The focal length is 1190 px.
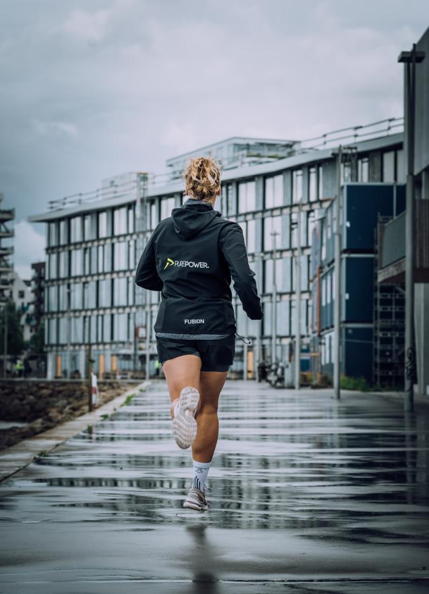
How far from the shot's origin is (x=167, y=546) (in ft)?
18.9

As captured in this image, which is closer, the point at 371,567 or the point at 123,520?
the point at 371,567

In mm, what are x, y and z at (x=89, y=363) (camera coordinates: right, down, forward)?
(-3070, 1644, 29125)

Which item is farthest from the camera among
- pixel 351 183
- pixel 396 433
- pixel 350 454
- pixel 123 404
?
pixel 351 183

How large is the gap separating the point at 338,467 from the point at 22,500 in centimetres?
379

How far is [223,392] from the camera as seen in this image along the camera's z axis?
45094mm

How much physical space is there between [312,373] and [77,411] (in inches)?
1124

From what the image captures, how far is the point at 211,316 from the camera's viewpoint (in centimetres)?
690

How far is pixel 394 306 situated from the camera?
5516 centimetres

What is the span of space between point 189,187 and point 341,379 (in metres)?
46.9

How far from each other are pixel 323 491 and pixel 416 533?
2.33 metres

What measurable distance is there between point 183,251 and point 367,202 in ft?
159

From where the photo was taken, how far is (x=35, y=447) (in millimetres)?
13023

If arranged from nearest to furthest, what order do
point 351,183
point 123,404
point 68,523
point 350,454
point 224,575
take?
point 224,575
point 68,523
point 350,454
point 123,404
point 351,183

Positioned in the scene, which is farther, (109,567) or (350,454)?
(350,454)

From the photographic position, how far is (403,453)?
12.6 metres

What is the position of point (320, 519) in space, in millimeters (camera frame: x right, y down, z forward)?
(620, 1301, 6949)

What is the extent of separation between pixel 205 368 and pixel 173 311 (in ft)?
1.26

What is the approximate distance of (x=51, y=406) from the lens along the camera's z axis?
4688 cm

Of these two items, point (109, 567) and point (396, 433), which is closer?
point (109, 567)

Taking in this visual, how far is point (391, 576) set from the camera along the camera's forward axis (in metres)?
4.97

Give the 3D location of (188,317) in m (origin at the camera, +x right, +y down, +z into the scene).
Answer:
(-0.15, 0.12, 6.90)

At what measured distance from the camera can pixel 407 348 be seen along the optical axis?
2648 cm
